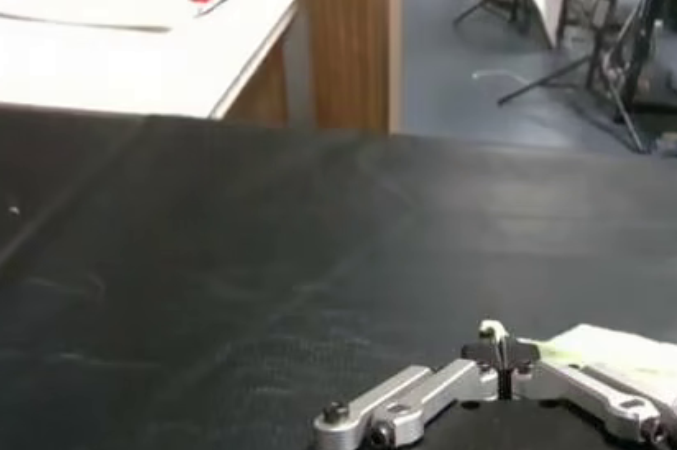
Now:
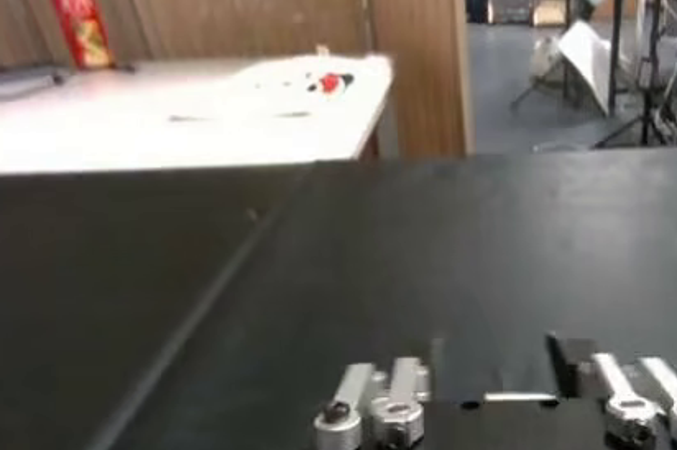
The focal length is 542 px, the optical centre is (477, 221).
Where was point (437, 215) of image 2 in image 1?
[311, 242]
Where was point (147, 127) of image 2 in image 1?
out of view
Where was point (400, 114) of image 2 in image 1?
[315, 28]
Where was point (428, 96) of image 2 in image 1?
[349, 12]
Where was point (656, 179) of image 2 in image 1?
[620, 208]
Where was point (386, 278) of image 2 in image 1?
[203, 370]
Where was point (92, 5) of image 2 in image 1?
out of view
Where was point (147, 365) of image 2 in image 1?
out of view
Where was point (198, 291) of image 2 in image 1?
out of view
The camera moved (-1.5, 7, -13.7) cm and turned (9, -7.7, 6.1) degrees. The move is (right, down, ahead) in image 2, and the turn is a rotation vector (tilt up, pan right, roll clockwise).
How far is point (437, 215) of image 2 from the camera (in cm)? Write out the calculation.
Same point in image 1: (311, 242)
Lens distortion: small
Without the rotation = (311, 242) rotated by (-9, 7.7, -6.1) degrees = (393, 340)
Shift in y = 340 - 215 = 125 px
Pixels from centre = 340 - 221 = 119 px
Depth = (focal length * move down - pixels from centre * move ahead) / shift = (542 * 7 - 119 * (-13.7)) / 125 = (3794 - (-1630.3)) / 125 = 5424.3 / 125 = 43.4 cm
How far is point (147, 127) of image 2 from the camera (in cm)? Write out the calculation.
Same point in image 1: out of view, so can't triangulate
Depth ~ 68.6 cm
